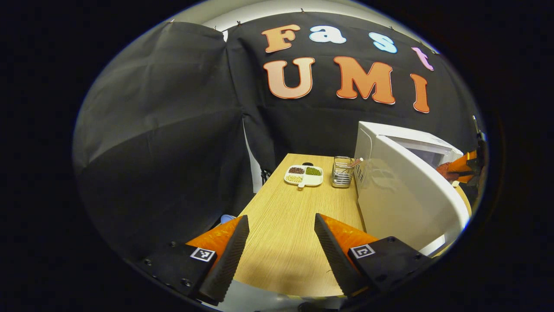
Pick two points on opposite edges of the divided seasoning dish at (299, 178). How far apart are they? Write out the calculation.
Actual size ≈ 15.5 cm
Edge pixels: (284, 176), (323, 176)
Size in the image = 323 - 284 = 39 px
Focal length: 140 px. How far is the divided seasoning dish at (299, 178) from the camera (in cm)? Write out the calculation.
Depth = focal length · actual size / size in the image = 140 · 15.5 / 39 = 55.6 cm
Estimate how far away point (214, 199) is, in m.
0.739
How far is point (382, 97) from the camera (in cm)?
53.3
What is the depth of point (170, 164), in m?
0.454
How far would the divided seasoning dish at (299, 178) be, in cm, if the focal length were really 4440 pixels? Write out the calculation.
Depth = focal length · actual size / size in the image = 4440 · 15.5 / 39 = 1764.6 cm
